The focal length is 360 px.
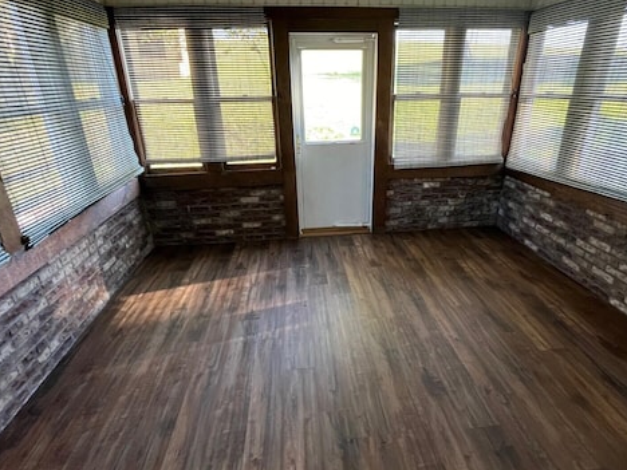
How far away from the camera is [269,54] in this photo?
3082 mm

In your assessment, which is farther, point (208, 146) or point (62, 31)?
point (208, 146)

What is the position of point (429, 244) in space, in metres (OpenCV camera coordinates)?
(1.18, 0.09, 3.53)

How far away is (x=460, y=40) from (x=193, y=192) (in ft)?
9.43

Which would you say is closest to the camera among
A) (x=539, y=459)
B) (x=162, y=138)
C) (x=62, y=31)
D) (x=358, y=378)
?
(x=539, y=459)

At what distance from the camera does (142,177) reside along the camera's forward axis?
11.1 ft

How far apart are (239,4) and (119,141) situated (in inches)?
58.7

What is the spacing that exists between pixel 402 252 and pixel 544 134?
1649 millimetres

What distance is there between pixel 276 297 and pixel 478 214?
2.47 metres

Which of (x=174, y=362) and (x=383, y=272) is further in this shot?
(x=383, y=272)

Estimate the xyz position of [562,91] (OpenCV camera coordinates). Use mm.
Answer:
(2070, -1193, 2748)

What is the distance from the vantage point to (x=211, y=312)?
265 cm

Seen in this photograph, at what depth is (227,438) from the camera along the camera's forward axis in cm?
174

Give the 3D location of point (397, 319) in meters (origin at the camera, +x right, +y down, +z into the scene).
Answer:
(0.59, 0.58, 2.46)

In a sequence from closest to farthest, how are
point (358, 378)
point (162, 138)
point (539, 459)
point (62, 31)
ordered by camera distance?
point (539, 459)
point (358, 378)
point (62, 31)
point (162, 138)

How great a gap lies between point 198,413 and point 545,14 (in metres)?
3.91

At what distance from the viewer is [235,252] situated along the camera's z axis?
11.6 feet

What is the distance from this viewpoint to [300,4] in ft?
9.61

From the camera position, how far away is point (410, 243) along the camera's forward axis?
3.58 meters

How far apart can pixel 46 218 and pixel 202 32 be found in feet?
6.23

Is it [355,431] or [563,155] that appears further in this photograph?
[563,155]

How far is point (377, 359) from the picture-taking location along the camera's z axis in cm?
212

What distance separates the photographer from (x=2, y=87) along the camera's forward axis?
1.88 metres
